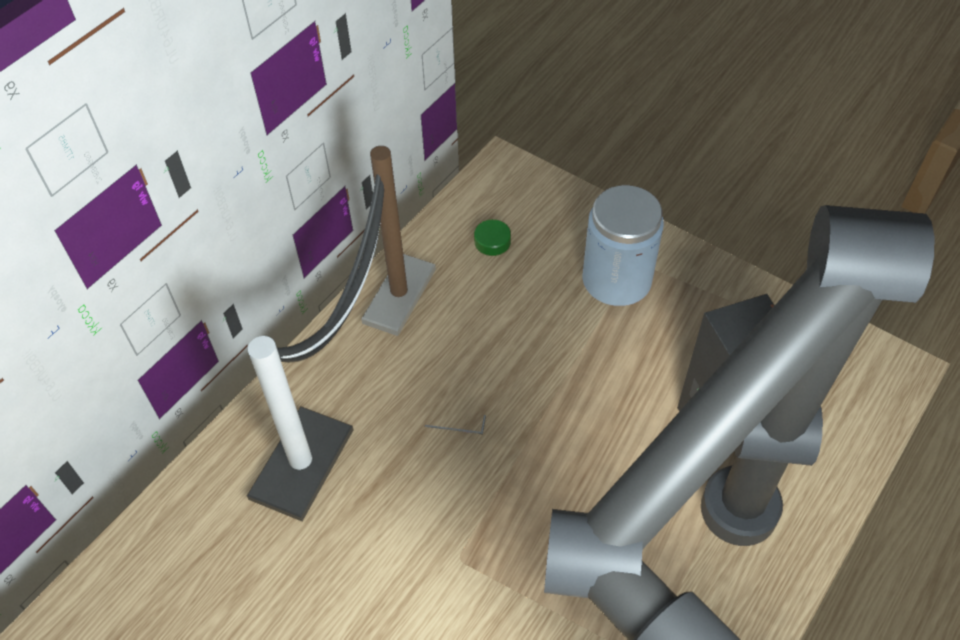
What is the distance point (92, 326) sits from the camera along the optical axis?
1069 mm

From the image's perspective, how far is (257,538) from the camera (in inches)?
44.02

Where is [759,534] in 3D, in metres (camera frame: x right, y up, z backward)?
(0.298, -0.229, -1.078)

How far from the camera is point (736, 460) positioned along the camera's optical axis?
103.3 centimetres

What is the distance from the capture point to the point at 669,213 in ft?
7.324

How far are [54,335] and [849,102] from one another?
199.7cm

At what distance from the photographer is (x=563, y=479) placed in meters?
1.153

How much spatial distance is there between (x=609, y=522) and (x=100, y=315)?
0.610m

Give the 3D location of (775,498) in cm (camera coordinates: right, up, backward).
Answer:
(32.1, -19.4, -109.8)

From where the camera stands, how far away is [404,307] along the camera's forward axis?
1278 mm

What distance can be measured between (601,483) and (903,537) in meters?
0.907

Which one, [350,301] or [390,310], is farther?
[390,310]

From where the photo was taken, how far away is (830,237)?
0.698 m

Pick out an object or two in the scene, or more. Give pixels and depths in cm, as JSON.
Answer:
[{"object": "cylinder", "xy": [492, 237], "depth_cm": 133.6}]

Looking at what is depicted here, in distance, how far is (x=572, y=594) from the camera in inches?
30.41

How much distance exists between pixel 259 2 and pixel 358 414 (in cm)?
47.8

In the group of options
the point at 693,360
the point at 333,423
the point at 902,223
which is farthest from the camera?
the point at 333,423

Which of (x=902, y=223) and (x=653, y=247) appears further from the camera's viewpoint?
(x=653, y=247)
